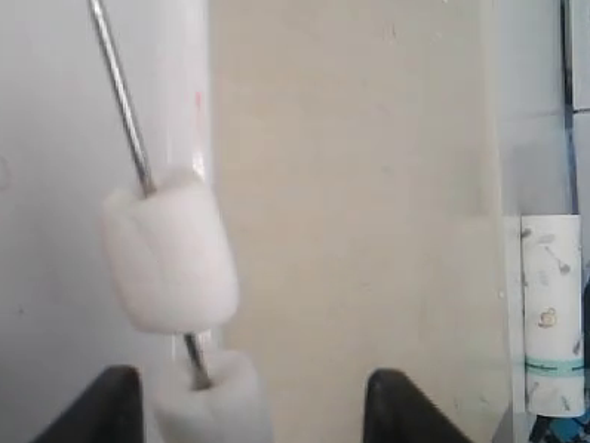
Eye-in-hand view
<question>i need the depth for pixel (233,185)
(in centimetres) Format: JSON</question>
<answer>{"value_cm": 29.8}</answer>
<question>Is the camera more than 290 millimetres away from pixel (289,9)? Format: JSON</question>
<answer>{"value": true}</answer>
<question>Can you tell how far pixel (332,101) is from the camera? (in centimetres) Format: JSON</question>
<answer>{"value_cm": 40.5}</answer>
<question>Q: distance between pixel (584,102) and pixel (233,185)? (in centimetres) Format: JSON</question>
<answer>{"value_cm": 132.9}</answer>
